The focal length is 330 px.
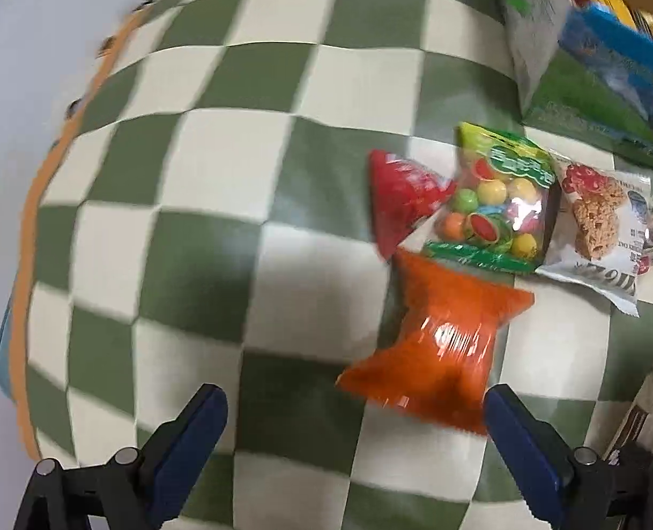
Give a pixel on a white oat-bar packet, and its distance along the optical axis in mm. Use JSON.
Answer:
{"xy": [603, 223], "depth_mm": 130}

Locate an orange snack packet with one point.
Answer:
(437, 346)

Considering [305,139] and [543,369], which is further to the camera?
[305,139]

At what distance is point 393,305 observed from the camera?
163mm

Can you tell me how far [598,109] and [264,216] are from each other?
0.199m

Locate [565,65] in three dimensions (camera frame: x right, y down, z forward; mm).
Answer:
(110, -100, 104)

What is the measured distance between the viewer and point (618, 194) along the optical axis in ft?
0.431

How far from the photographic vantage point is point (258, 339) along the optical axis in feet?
0.553

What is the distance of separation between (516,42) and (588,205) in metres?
0.123

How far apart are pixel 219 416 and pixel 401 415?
0.326ft

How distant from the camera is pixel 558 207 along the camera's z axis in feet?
0.506

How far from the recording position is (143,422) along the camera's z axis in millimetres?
169

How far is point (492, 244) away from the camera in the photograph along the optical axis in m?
0.160

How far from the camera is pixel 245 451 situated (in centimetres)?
16.2

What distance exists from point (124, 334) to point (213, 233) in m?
0.086

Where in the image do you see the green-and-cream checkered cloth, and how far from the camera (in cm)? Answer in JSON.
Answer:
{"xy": [222, 228], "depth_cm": 17.7}

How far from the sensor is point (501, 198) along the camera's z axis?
0.161 m

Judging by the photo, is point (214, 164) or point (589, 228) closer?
point (589, 228)

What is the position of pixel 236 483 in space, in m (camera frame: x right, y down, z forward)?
(-0.057, 0.128, 0.160)

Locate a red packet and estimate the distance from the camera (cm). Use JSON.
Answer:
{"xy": [402, 202], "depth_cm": 16.8}
